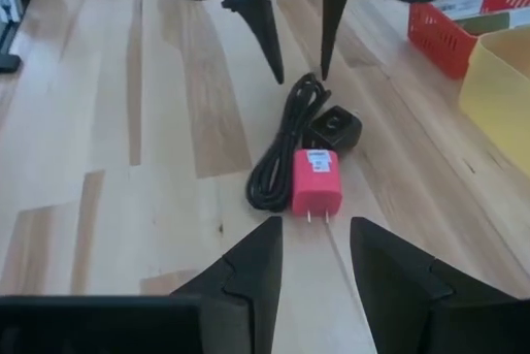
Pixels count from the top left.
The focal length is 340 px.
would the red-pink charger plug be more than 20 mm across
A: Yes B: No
A
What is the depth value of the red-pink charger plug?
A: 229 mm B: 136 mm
A
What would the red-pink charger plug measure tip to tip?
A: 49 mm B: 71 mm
A
